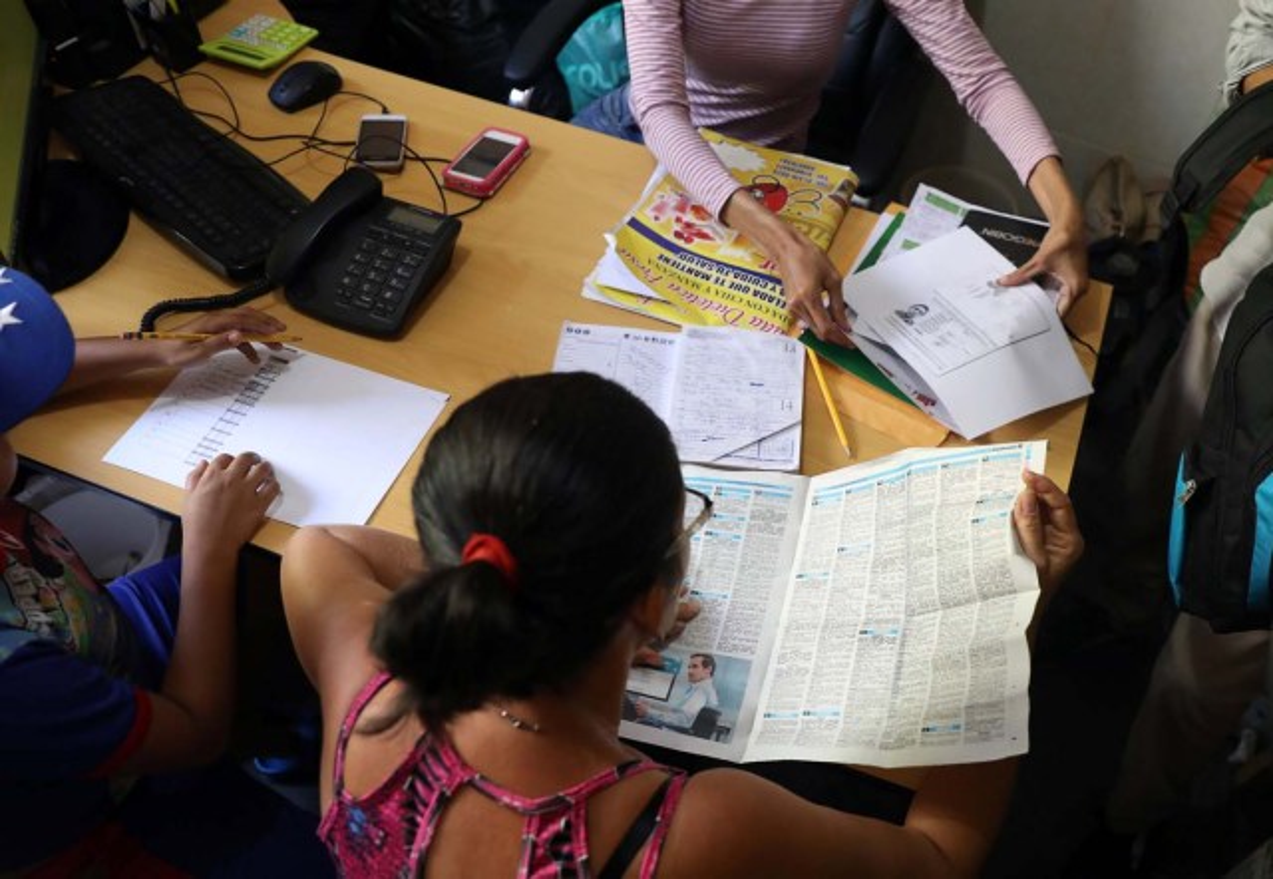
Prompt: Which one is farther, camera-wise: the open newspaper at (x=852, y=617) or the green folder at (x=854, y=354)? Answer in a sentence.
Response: Comparing the open newspaper at (x=852, y=617) with the green folder at (x=854, y=354), the object at greater depth is the green folder.

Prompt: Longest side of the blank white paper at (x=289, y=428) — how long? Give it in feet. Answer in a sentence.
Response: Tip to tip, the blank white paper at (x=289, y=428) measures about 1.1ft.

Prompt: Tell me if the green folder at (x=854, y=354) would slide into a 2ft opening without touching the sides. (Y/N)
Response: Y

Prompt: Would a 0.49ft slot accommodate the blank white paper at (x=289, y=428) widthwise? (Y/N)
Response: N

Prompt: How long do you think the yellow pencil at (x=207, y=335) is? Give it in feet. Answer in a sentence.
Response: Measured end to end, the yellow pencil at (x=207, y=335) is approximately 0.7ft.

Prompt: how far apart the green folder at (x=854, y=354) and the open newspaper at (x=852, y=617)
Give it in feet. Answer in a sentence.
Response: Taking depth into account, the green folder at (x=854, y=354) and the open newspaper at (x=852, y=617) are 1.2ft apart.

